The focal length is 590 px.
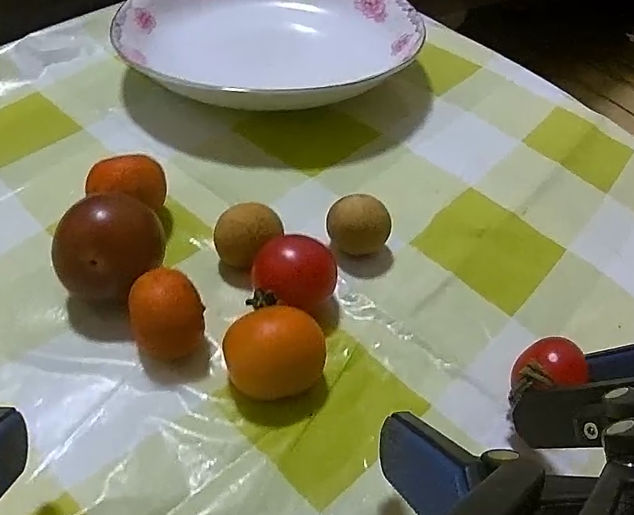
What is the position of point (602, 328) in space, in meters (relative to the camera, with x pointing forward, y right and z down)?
(0.222, 0.121, 0.028)

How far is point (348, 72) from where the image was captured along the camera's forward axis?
1.074 ft

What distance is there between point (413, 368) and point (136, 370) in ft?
0.32

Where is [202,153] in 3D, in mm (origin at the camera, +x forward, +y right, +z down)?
(279, -55, -51)

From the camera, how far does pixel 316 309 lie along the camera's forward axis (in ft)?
0.69

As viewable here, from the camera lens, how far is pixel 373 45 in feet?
1.12

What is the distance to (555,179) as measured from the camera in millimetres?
285

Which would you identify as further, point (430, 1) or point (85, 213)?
point (430, 1)

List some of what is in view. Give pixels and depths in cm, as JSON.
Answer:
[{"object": "dark tomato", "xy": [108, 246], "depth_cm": 18.8}, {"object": "red tomato", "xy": [295, 272], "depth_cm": 20.2}, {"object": "orange tomato", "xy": [273, 352], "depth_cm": 17.7}]

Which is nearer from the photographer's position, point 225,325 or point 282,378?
point 282,378

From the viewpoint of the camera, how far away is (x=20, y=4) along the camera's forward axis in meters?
0.33

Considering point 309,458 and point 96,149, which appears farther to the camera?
point 96,149

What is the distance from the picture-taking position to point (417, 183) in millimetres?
274

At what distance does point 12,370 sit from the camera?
0.596 feet

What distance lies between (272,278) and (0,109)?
211 mm

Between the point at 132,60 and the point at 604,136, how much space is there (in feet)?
0.89

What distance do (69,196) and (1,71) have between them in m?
0.13

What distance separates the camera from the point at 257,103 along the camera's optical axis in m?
0.27
